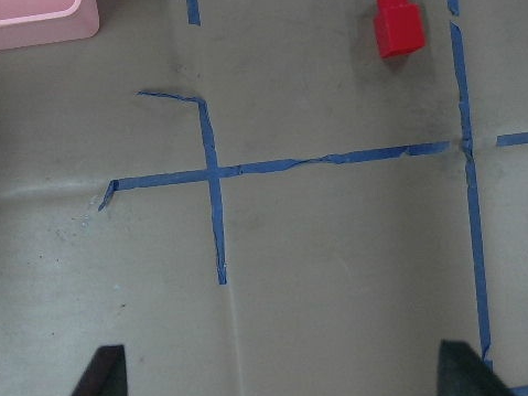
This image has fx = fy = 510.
Prompt: For alignment with the red block, is a rightward move of the end effector required? Return JSON.
Response: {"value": true}

Prompt: Approach-axis distance from fingertips to the red block, please. (in cm) Return JSON.
Response: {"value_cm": 30}

Prompt: Tell me whether the hand should shift up or down, as the wrist camera sees it, to point at the red block. Return JSON.
Response: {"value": "up"}

